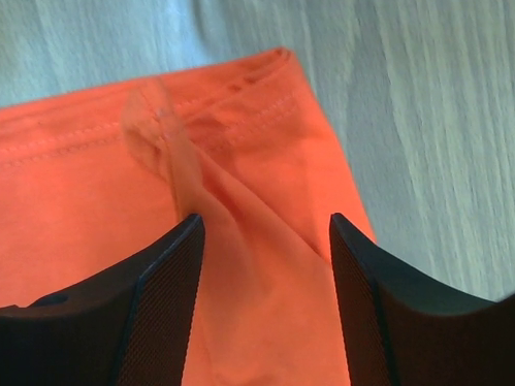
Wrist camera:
**Question:** What is the fingertip distance to the orange fabric at (65, 183)? Tell me briefly.
**Answer:** The distance from the fingertips to the orange fabric at (65, 183) is 90mm.

